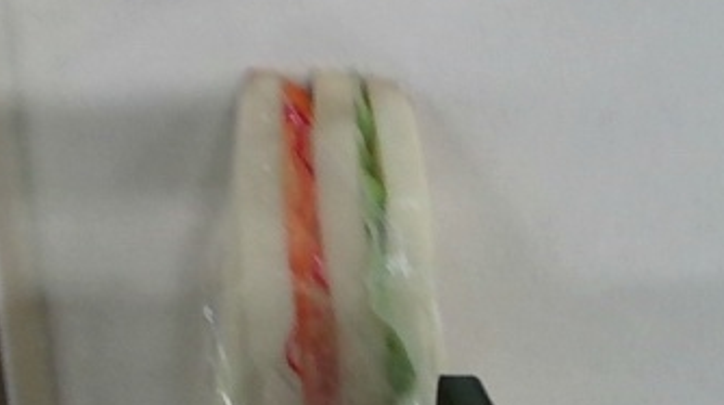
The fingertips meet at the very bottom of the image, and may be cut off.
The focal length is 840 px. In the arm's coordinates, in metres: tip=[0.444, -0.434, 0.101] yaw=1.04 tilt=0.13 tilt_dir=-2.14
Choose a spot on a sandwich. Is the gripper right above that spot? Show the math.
Sandwich: at (332, 343)
Going straight down, the gripper lands at: (221, 326)
Gap right in the image ≈ 0.026 m
Gap up in the image ≈ 0.000 m
Image right, in the arm's axes = (cos(yaw), sin(yaw)) = (cos(1.04), sin(1.04)) = (0.506, 0.862)
Image up, in the arm's axes = (-sin(yaw), cos(yaw)) = (-0.862, 0.506)
Move = gap right × image right + gap up × image up = 0.026 × (0.506, 0.862) + 0.000 × (-0.862, 0.506) = (0.013, 0.022) m
Target = tip + move = (0.444, -0.434) + (0.013, 0.022) = (0.457, -0.412) m
Length of the move = √(0.013² + 0.022²) = 0.026 m
Lined up (within 0.02 m)? 0.026 ≥ 0.02, so no
